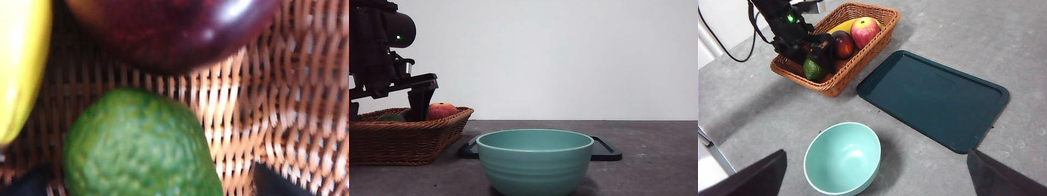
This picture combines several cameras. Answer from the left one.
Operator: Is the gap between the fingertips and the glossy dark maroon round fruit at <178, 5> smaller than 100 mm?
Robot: Yep
